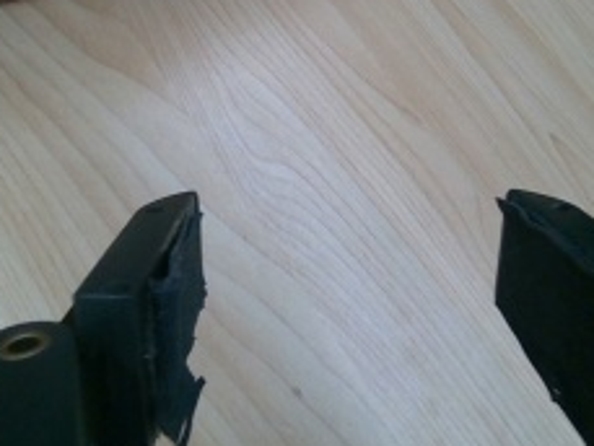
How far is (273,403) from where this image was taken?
20.8cm

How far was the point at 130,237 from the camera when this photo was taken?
8.5 cm

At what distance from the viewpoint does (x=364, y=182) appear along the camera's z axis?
249 mm

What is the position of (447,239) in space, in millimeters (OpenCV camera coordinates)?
(66, 7, 248)

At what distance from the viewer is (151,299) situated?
0.074 metres

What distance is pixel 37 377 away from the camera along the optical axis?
0.062 m

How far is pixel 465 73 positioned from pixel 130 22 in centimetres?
16.6

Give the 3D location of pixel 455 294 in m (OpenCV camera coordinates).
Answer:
(0.067, 0.030, 0.240)

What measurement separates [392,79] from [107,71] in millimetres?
133

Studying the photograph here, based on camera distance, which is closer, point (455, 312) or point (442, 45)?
point (455, 312)

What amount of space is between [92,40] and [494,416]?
9.04 inches

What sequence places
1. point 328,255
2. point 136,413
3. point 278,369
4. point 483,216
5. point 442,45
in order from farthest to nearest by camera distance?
point 442,45
point 483,216
point 328,255
point 278,369
point 136,413

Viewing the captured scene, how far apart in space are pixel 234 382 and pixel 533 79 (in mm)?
219

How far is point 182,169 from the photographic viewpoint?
231mm

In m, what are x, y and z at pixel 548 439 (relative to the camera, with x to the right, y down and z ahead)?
(0.100, 0.086, 0.227)

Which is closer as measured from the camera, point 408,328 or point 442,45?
point 408,328

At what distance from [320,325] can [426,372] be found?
0.152 ft

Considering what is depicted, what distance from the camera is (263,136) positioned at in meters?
0.245

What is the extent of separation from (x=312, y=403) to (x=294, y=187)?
0.284 ft

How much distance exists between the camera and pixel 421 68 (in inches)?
11.01

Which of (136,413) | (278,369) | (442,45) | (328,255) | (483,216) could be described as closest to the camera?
(136,413)

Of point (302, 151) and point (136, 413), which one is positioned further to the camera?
point (302, 151)

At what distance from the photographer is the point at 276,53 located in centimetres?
26.2
